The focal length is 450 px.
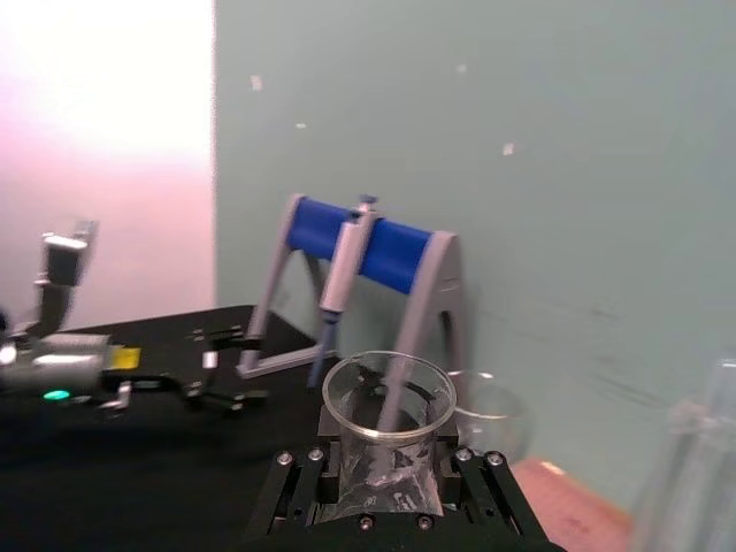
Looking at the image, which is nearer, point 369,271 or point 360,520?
point 360,520

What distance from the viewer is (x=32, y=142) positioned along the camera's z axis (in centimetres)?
88.5

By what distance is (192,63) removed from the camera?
995 mm

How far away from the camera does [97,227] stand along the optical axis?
0.99 metres

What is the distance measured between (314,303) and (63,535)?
0.50 metres

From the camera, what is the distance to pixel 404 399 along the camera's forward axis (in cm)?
16.6

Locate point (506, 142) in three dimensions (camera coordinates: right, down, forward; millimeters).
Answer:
(150, -143, 479)

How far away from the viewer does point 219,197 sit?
1112mm

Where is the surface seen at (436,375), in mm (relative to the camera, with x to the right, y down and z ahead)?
(25, 34, 158)

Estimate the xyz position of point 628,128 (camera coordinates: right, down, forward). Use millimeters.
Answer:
(225, -127, 384)

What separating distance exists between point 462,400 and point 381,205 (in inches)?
11.63

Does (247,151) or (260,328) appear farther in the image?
(247,151)

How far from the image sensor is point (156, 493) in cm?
44.0

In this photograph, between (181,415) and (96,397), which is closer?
(96,397)

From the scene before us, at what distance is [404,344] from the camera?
1.489 feet

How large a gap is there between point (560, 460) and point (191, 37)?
1.05m

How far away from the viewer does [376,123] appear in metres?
0.64

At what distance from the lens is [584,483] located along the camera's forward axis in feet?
1.47

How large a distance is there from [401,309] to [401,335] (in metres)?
0.19

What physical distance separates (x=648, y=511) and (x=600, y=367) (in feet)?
0.41

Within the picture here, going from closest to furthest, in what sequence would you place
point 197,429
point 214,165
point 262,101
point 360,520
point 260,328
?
point 360,520, point 197,429, point 260,328, point 262,101, point 214,165

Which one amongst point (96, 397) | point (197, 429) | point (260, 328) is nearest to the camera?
point (96, 397)

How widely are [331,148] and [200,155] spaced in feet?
1.59
